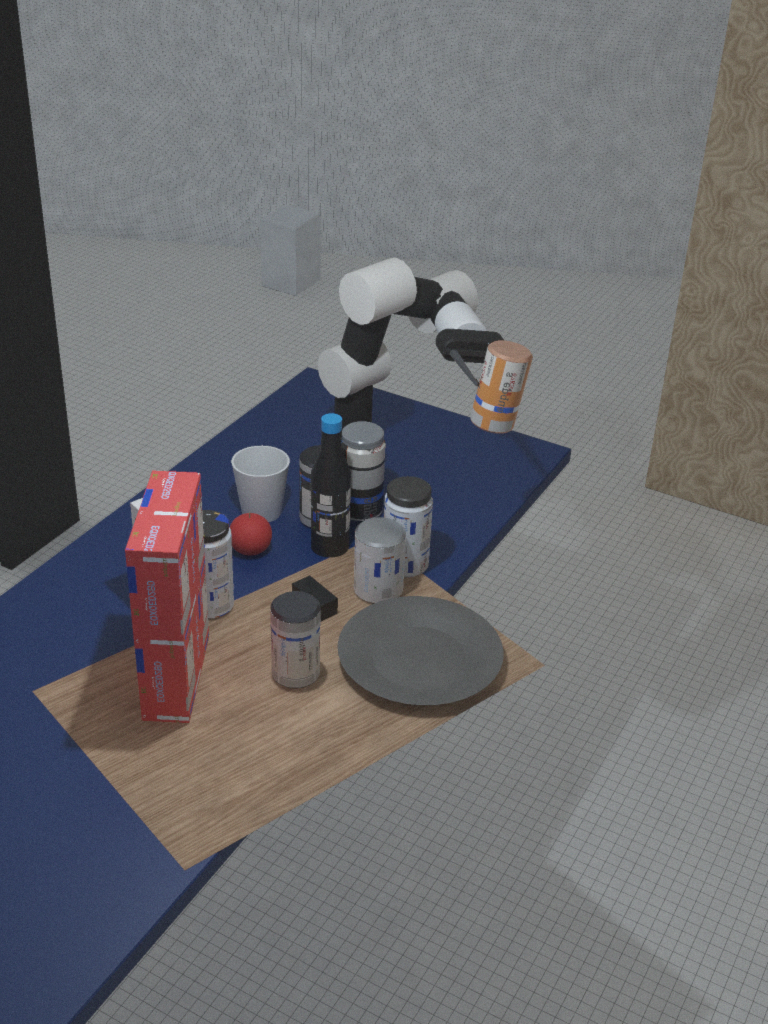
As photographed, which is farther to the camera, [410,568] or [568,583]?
[568,583]

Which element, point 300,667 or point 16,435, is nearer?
point 300,667

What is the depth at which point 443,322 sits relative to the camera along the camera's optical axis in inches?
79.68

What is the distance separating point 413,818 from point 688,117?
297.1 cm

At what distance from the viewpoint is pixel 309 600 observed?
5.630ft

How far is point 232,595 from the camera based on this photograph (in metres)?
1.87

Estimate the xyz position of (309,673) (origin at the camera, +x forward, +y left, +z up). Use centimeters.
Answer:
(174.2, 10.0, -21.7)

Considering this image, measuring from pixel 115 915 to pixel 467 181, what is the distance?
3795 mm

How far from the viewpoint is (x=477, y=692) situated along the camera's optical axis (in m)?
1.73

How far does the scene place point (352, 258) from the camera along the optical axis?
16.315ft

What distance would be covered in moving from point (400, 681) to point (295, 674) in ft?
0.48

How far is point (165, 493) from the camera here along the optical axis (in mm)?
1634

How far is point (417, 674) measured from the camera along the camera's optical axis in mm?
1779

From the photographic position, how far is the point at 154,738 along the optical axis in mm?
1667

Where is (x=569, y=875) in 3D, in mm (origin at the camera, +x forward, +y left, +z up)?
(2558, -367, -718)

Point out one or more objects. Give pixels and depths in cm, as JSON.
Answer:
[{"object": "can", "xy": [501, 386], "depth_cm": 184.5}]

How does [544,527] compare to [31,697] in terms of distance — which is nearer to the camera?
[31,697]

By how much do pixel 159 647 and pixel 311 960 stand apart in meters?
1.01
